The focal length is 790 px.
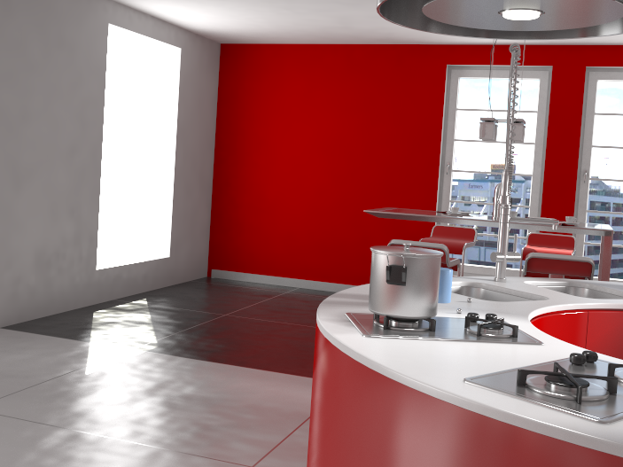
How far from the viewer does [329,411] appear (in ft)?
6.28

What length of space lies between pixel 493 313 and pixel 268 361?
2.99m

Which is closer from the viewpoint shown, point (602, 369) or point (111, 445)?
point (602, 369)

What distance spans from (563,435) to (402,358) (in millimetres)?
468

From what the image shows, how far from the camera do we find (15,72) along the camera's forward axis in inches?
216

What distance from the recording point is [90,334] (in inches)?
220

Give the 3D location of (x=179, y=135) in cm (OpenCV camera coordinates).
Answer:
(-134, -100, 790)

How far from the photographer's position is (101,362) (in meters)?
4.85

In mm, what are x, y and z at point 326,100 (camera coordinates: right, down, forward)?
(158, -1402, 8255)

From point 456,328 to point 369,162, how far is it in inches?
242

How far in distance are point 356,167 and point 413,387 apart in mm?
6707

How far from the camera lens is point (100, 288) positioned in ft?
22.3

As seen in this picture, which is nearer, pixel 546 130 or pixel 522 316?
pixel 522 316

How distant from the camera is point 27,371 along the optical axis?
4544mm

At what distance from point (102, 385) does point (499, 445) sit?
3364mm

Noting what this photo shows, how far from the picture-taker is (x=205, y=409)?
4.09 metres

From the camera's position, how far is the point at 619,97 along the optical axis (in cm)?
748

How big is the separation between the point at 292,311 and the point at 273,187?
190 cm

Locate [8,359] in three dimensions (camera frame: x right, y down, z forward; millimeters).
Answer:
(-1858, 771, 4782)

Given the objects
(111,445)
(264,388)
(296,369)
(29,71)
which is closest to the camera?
(111,445)

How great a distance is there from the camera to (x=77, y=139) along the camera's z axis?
6271 millimetres

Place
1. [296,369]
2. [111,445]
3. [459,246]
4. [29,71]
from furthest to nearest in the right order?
[459,246] → [29,71] → [296,369] → [111,445]

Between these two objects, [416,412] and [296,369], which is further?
[296,369]
